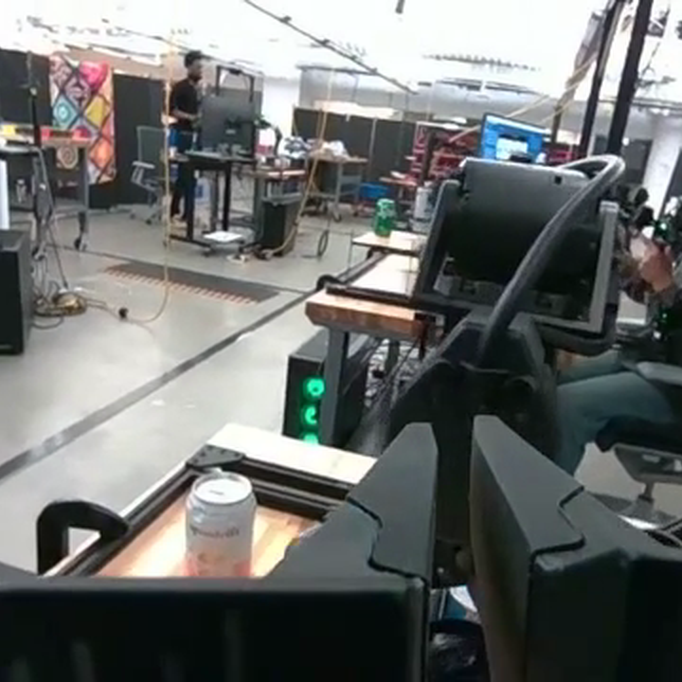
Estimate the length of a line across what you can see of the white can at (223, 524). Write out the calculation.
True size ≈ 6.2 cm
Edges: (186, 524), (254, 524)
Size in the image = 254 − 186 = 68 px
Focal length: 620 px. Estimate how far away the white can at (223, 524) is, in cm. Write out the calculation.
Depth = focal length × true size / size in the image = 620 × 6.2 / 68 = 56.5 cm
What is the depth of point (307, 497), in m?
0.783
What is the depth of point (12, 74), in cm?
386.3
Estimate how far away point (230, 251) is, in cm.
585.0
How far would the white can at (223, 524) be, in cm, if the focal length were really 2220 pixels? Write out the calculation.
Depth = focal length × true size / size in the image = 2220 × 6.2 / 68 = 202.4 cm
